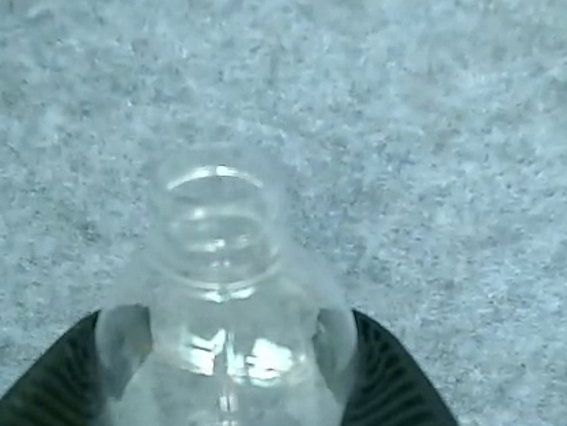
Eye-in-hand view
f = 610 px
<question>distance from camera to the spot at (x=399, y=275), in mm? Answer in a sentence.</question>
<answer>The spot at (x=399, y=275) is at a depth of 173 mm.</answer>
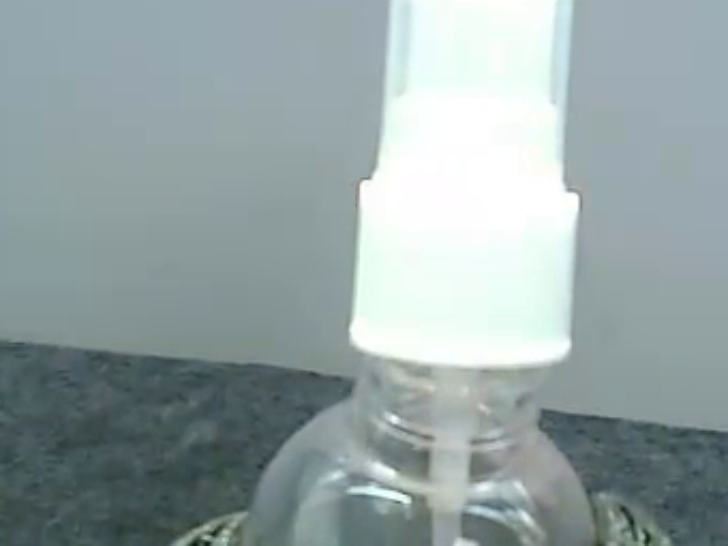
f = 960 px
<question>distance from camera to the spot at (x=238, y=219), in mm? Answer in a sentence.</question>
<answer>The spot at (x=238, y=219) is at a depth of 277 mm.</answer>
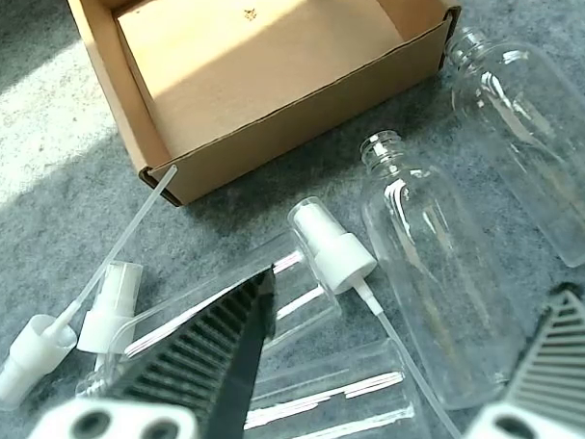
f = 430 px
<question>distance from camera to the box located at (x=269, y=141), in mm? Answer in a sentence.</question>
<answer>The box located at (x=269, y=141) is at a depth of 200 mm.</answer>
